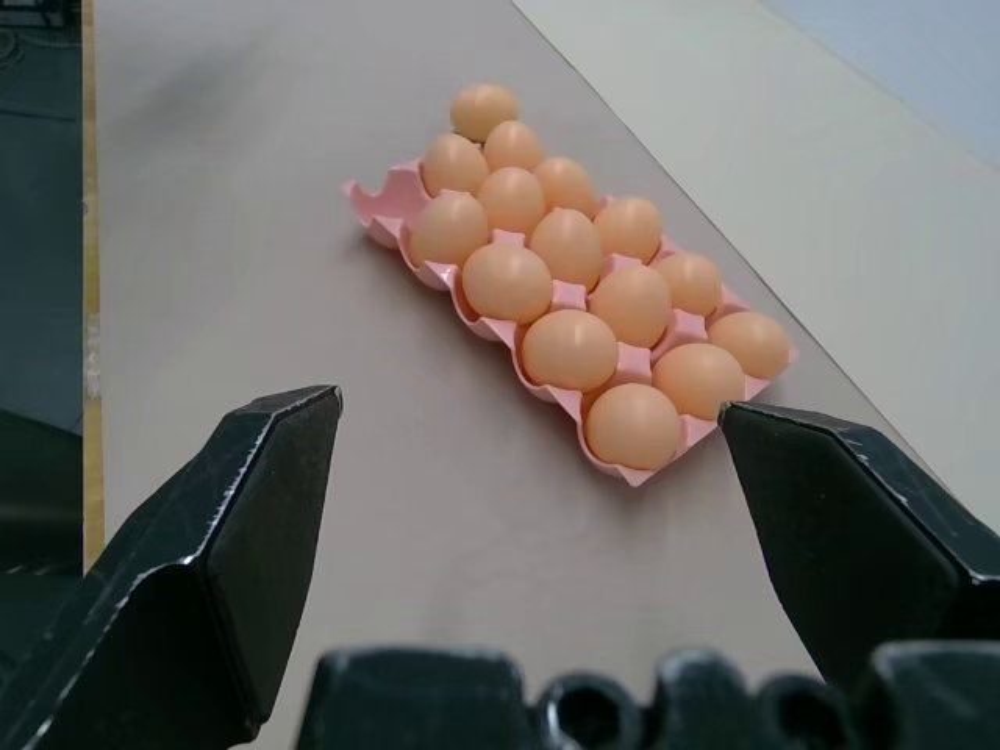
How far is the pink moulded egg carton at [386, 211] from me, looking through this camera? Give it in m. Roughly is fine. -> 0.36 meters.
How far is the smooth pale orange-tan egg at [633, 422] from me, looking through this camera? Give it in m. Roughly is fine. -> 0.25 meters.
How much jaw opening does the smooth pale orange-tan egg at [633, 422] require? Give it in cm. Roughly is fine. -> 4 centimeters wide.
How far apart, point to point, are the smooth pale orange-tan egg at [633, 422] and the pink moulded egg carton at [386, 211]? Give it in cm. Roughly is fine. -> 20 centimeters
